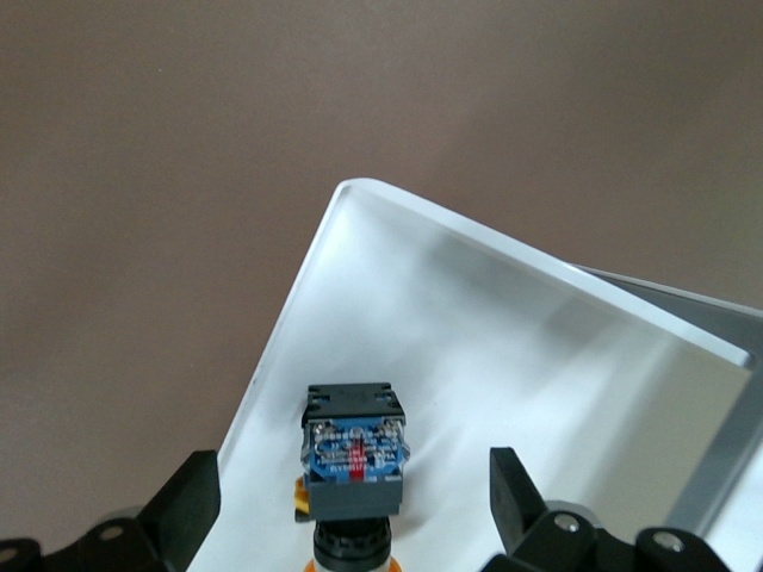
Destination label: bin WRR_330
[request] Tell me how to nudge the arm so it's aiming right at the spot at (354, 451). Measure in mm. Tell me briefly.
[reply] 1 millimeter to the right and 8 millimeters up, roughly.
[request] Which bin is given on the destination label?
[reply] The destination label gives bin WRR_330.
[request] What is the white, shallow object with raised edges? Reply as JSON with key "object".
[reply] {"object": "tray"}
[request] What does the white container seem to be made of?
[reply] It seems to be made of plastic.
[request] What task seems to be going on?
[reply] A gripper seems to be picking up or placing a small electrical part.
